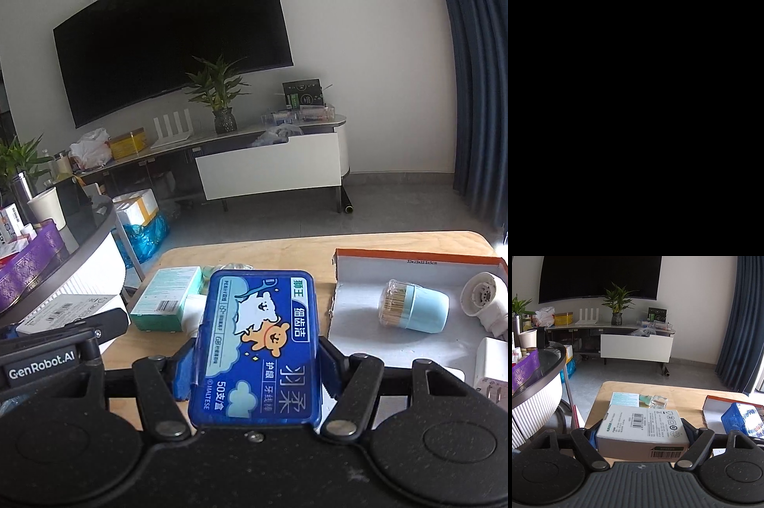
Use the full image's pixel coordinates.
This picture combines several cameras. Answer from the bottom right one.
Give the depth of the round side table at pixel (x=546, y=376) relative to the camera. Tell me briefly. Close to 37.3 cm.
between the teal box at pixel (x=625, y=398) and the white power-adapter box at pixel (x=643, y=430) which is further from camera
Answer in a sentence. The teal box lies farther out.
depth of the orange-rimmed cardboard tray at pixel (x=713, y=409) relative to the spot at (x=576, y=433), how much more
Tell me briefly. Estimated 28.2 cm.
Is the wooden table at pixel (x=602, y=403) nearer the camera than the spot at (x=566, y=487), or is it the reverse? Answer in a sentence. Pretty sure it's the spot at (x=566, y=487).
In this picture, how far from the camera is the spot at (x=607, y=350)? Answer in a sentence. I'd say 117.8 cm.
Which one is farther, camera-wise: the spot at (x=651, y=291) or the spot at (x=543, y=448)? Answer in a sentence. That's the spot at (x=651, y=291).
